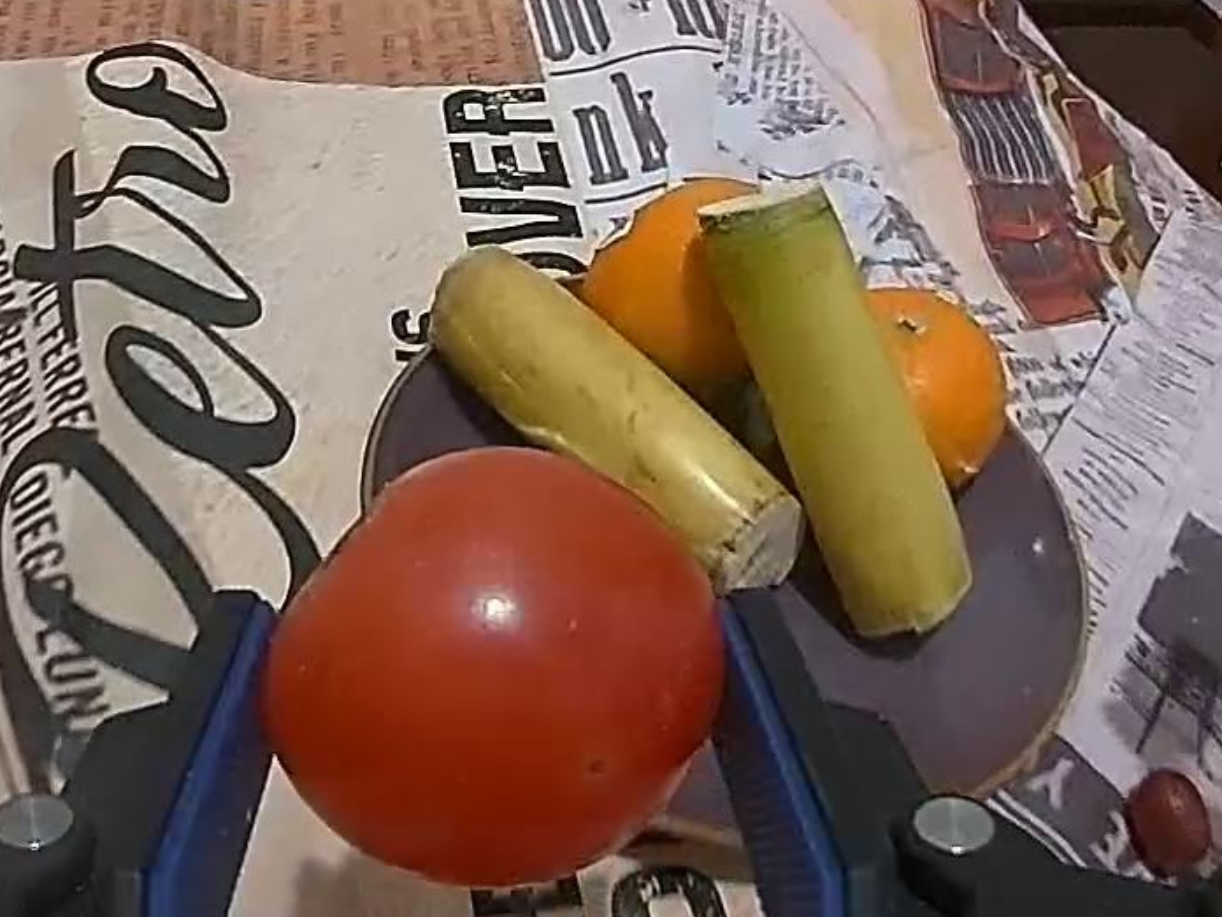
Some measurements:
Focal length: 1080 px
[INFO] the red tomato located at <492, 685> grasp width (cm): 4.2
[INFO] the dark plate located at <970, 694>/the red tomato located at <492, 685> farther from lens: dark plate
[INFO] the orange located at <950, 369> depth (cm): 27.7
